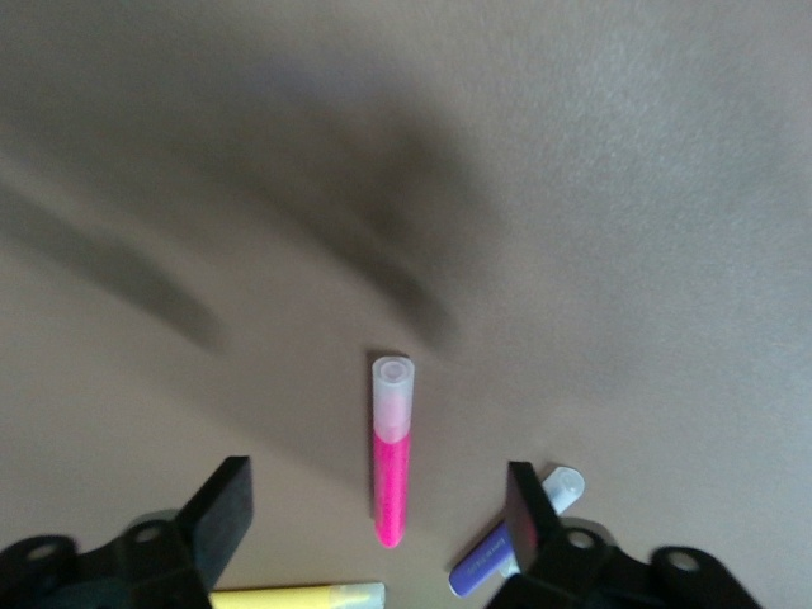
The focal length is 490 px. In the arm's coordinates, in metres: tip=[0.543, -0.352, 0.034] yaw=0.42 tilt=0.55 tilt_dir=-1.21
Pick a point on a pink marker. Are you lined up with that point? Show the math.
Pink marker: at (391, 457)
Spot straight below the gripper: (385, 421)
Error right in the picture ~ 0.002 m
Error up in the picture ~ -0.025 m
Picture right, in the arm's axes = (cos(yaw), sin(yaw)) = (cos(0.42), sin(0.42)) = (0.913, 0.408)
Picture up, in the arm's axes = (-sin(yaw), cos(yaw)) = (-0.408, 0.913)
Move = error right * picture right + error up * picture up = 0.002 * (0.913, 0.408) + (-0.025) * (-0.408, 0.913) = (0.012, -0.022) m
New position = tip + move = (0.543, -0.352) + (0.012, -0.022) = (0.555, -0.374) m
Length of the move = sqrt(0.012**2 + (-0.022)**2) = 0.025 m
Lined up (within 0.02 m)? 0.025 >= 0.02, so no
